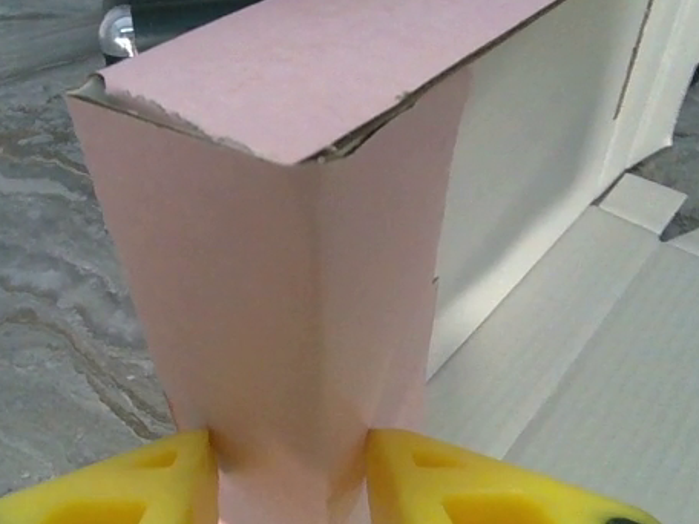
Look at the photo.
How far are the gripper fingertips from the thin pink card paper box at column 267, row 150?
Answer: 5.7 cm
